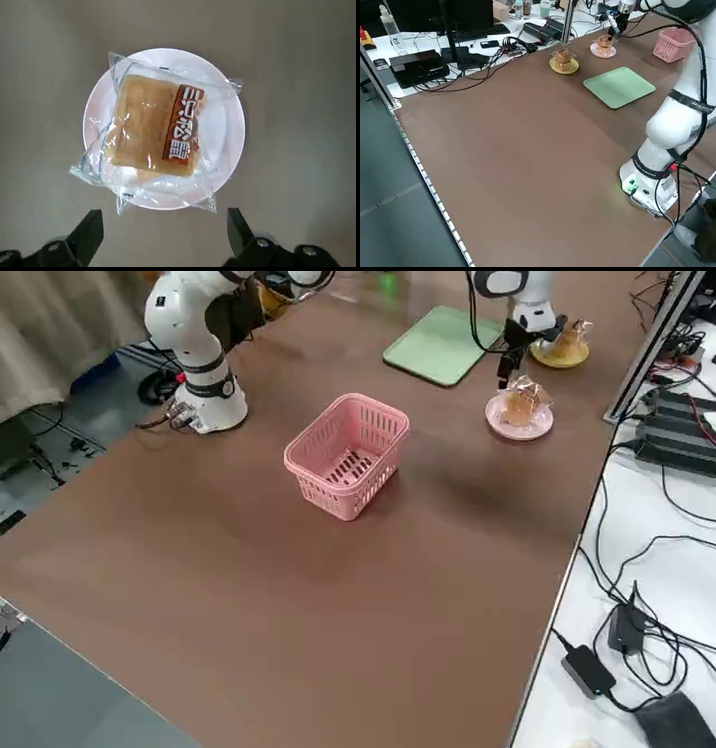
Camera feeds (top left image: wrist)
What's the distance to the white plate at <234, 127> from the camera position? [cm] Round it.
25cm
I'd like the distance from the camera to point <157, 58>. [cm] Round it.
24cm
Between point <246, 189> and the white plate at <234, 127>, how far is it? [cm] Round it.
8cm
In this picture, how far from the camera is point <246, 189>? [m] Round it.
0.27m
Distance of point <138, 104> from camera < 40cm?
yes
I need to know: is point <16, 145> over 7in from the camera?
yes
